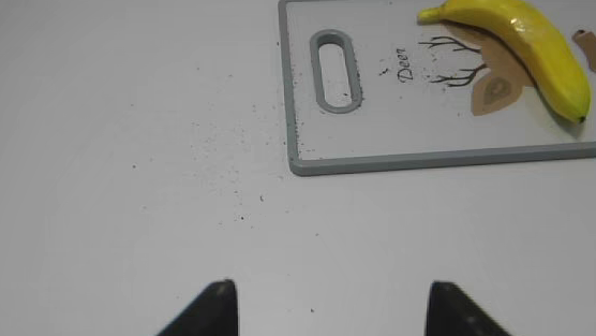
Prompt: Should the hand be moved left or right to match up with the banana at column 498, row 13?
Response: Right, as far as I can tell.

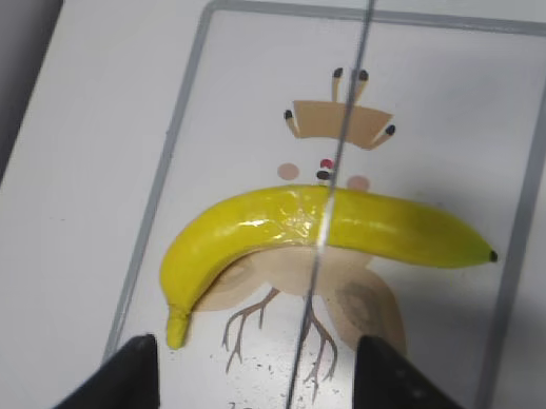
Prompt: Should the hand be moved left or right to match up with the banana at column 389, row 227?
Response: Right, as far as I can tell.

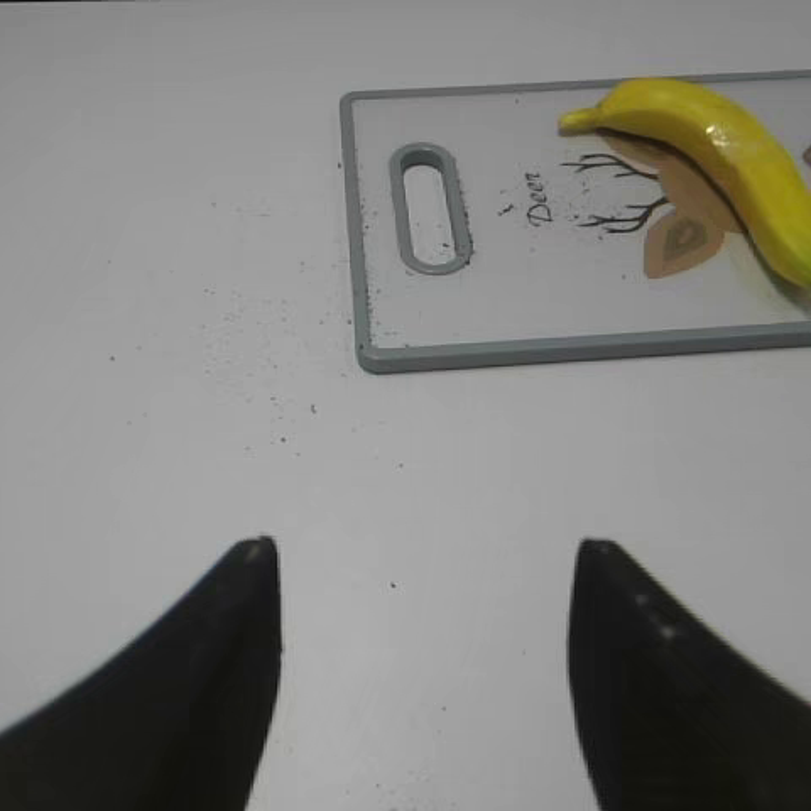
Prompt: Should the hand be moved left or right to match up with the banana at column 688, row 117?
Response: Right, as far as I can tell.

